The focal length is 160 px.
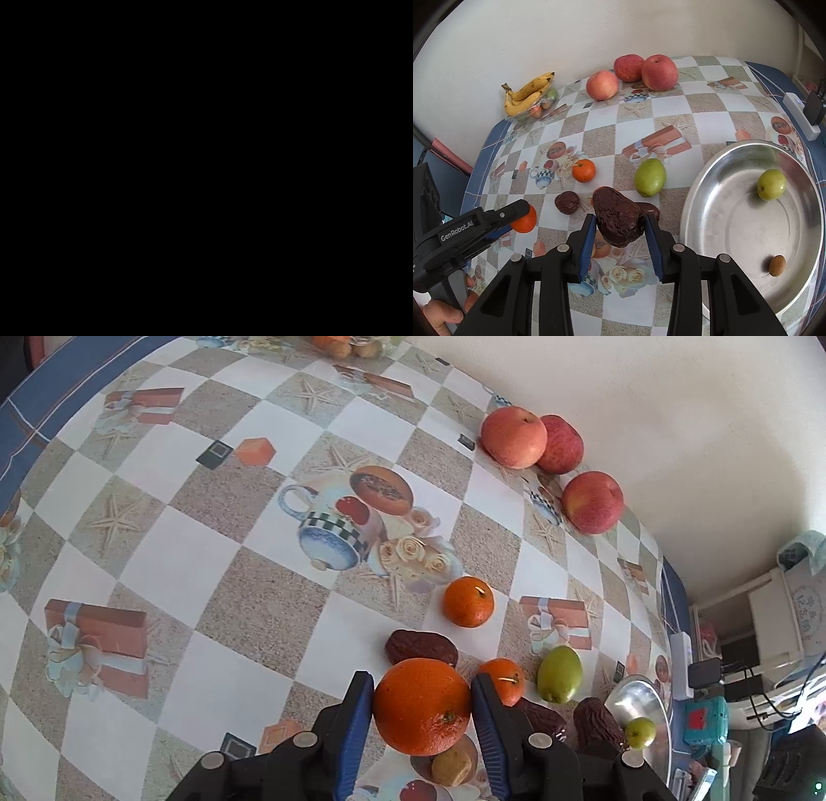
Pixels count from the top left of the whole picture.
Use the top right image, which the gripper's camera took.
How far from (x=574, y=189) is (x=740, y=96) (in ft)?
1.139

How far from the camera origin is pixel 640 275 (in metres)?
0.159

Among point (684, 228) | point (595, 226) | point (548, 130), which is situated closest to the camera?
point (595, 226)

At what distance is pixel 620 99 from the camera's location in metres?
0.299

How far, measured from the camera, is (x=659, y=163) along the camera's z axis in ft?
0.603

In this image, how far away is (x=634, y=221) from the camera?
10.6cm

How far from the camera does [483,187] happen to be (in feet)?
1.218

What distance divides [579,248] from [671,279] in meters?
0.051

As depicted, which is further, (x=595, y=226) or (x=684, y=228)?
(x=684, y=228)

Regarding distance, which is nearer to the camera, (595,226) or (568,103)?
(595,226)

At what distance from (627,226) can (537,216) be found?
0.207 m

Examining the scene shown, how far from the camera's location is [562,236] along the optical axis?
214mm

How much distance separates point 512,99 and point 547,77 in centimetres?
17.7

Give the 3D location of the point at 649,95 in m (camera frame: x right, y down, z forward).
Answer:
(0.059, -0.158, 0.276)

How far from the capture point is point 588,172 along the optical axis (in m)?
0.221

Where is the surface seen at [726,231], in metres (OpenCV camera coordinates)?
(0.125, 0.063, 0.146)

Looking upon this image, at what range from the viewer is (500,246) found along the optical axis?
248 millimetres
